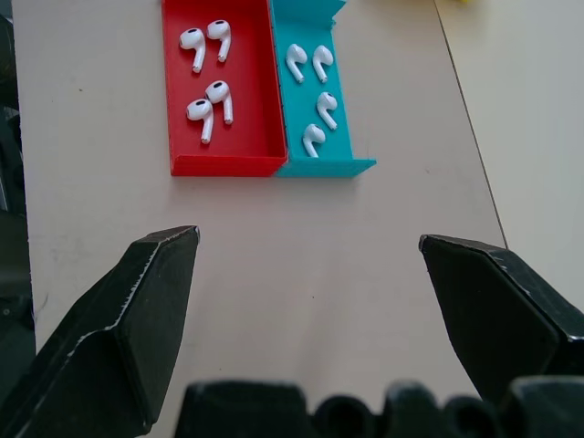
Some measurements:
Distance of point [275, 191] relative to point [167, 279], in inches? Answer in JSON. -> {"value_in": 7.5}
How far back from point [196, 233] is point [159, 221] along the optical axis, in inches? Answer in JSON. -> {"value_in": 4.9}
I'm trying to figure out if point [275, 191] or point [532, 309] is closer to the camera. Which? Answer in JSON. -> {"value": "point [532, 309]"}
